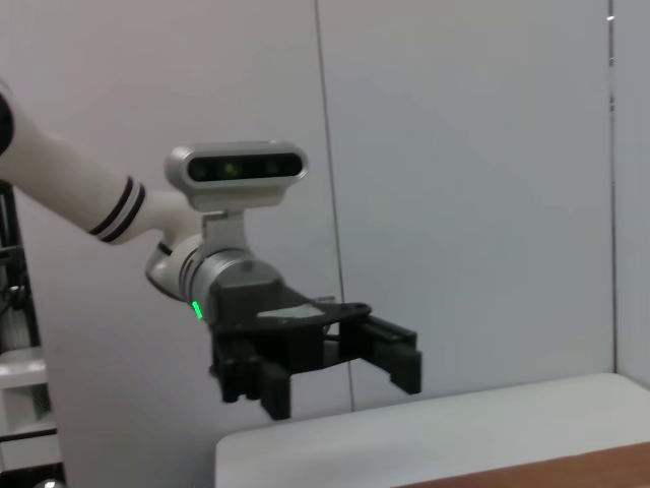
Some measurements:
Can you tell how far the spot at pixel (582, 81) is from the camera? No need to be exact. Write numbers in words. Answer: Eighty-four centimetres
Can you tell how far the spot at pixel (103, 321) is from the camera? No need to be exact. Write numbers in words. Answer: Eighty centimetres
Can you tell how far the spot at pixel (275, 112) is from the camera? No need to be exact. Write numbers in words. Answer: Seventy-nine centimetres
